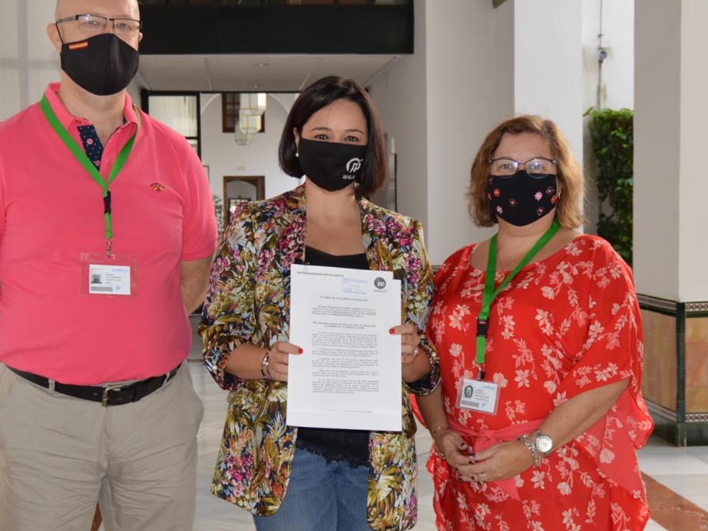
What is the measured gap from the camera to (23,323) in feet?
6.05

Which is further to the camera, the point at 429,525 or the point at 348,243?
the point at 429,525

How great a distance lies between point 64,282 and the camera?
71.9 inches

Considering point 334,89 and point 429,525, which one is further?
point 429,525

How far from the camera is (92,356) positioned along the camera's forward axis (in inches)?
72.4

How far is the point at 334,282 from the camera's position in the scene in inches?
66.8

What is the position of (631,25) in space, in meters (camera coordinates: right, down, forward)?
(2.99, -2.58, 9.03)

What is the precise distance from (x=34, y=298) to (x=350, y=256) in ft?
2.35

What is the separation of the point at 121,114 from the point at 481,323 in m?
1.01

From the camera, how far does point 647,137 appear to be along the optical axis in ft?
18.0

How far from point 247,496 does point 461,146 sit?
7310 mm

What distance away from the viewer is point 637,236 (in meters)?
5.68

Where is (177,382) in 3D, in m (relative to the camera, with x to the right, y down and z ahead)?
(-0.43, 0.29, 2.02)

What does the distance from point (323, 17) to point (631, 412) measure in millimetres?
7664

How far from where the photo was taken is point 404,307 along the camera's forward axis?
1.84 m

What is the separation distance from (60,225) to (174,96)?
1099cm

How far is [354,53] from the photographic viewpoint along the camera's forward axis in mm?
9175

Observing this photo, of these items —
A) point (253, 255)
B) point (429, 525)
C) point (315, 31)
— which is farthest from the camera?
point (315, 31)

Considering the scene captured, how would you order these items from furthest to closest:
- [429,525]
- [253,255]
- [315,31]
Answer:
1. [315,31]
2. [429,525]
3. [253,255]

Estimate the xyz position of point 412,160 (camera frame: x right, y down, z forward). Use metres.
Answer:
(0.66, -1.19, 9.43)

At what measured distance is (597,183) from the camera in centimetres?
891

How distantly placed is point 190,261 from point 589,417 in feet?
3.46

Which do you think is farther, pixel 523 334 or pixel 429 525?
pixel 429 525
